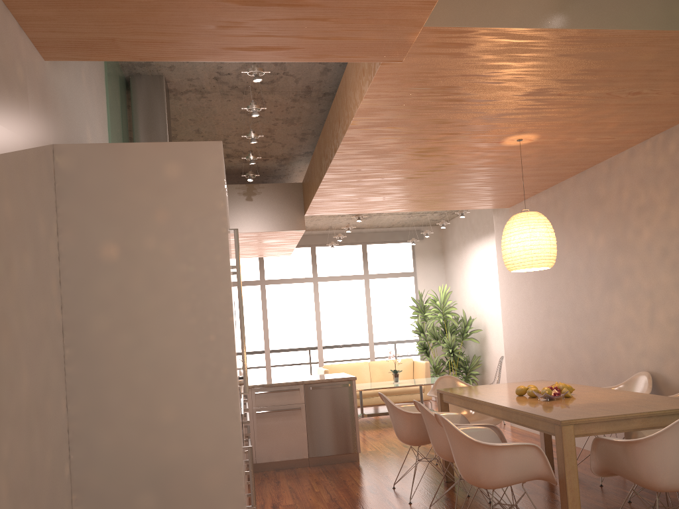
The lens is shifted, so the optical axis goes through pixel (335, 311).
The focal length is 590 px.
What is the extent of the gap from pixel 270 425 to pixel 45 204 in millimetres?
4062

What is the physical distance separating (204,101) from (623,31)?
324 centimetres

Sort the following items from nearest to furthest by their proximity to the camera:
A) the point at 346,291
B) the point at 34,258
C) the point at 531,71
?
the point at 34,258 → the point at 531,71 → the point at 346,291

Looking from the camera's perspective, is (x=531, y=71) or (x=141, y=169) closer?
(x=141, y=169)

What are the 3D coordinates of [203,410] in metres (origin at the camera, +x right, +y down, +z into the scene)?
(-0.58, 0.44, 2.57)

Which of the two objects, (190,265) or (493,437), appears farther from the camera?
(493,437)

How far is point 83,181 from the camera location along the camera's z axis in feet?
8.34

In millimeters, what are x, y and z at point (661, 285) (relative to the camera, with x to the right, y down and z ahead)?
(2672, -208, 4794)

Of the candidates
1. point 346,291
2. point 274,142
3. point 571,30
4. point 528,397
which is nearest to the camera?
point 571,30

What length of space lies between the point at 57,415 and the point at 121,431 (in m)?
0.28

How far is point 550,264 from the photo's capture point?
4.45m

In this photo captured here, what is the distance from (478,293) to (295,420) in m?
5.26

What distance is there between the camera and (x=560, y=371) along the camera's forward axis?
6.41 metres

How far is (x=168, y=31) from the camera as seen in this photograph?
2328mm

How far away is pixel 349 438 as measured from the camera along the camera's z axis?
619cm

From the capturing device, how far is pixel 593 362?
5.79 metres

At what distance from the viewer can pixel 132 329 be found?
100 inches

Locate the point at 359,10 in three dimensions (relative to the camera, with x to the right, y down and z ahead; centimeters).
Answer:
(9, -117, 227)

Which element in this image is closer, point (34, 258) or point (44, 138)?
point (34, 258)

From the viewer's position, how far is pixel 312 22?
234 cm

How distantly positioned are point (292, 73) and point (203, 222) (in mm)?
2402

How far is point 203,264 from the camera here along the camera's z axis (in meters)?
2.61

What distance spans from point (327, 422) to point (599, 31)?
436cm
